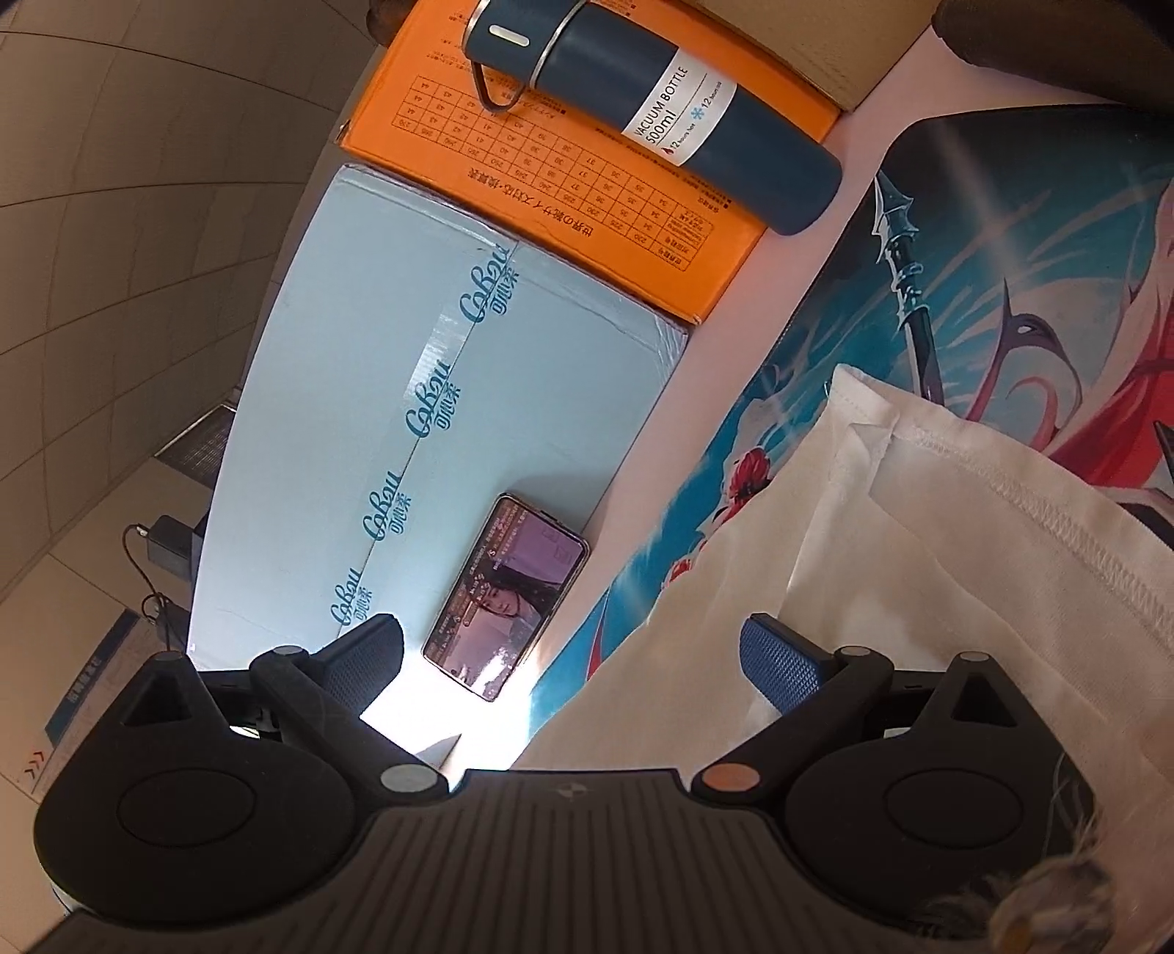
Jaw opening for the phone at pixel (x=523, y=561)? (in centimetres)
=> Around 7.5 centimetres across.
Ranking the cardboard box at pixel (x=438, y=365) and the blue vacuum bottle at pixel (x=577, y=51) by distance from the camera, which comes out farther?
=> the cardboard box
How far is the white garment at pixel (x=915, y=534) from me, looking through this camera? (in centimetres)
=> About 12.7 centimetres from the camera.
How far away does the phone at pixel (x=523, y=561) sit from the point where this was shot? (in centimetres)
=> Estimated at 39.0 centimetres.
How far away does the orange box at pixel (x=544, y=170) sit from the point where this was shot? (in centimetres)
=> Approximately 31.4 centimetres.
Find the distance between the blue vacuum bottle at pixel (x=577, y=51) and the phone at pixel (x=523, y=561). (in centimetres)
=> That's roughly 33.0 centimetres.
